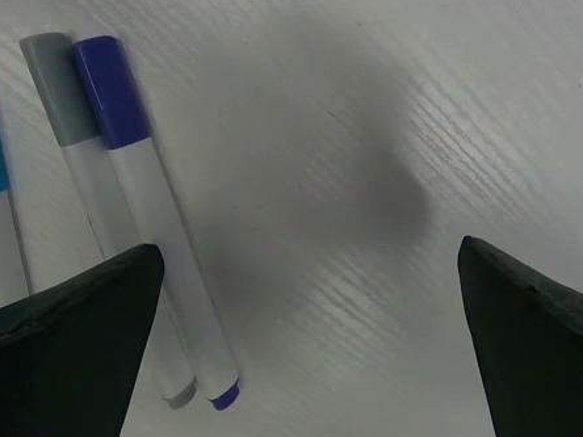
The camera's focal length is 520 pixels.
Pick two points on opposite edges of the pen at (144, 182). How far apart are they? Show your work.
Actual span ≈ 12.4 cm
Edge pixels: (92, 38), (225, 407)
Apparent span = √((225 − 92)² + (407 − 38)²) = 392 px
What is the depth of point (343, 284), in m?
0.173
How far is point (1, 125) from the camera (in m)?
0.150
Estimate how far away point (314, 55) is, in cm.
15.2
